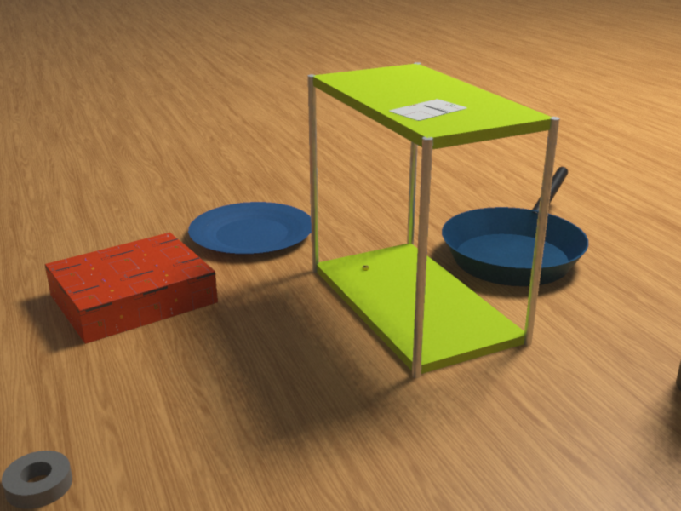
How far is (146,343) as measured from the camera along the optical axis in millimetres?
1092

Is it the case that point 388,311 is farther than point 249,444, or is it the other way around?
point 388,311

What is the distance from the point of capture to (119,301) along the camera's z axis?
1.096 meters

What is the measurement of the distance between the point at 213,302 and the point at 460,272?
1.321 ft

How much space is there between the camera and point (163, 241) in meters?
1.261

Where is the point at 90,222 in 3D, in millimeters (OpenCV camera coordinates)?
(-468, -61, 1464)

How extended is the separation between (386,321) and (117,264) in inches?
16.48

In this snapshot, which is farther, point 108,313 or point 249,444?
point 108,313

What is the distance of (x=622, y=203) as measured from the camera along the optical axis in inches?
60.51

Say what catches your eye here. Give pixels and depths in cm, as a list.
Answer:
- pan (513, 242): 137.3 cm
- plate (250, 227): 143.1 cm

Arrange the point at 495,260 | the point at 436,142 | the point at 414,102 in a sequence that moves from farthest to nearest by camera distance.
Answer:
the point at 495,260, the point at 414,102, the point at 436,142

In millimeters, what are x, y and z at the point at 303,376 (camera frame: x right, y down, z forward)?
(-48, 157, 1022)

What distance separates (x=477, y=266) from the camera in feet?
4.054

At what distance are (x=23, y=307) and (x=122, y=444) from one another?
1.275ft

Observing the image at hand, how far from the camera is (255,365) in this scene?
1043mm

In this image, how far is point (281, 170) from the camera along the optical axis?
1.711 m

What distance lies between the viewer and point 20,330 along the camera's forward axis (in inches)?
44.23

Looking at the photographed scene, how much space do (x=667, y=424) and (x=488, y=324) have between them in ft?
0.897
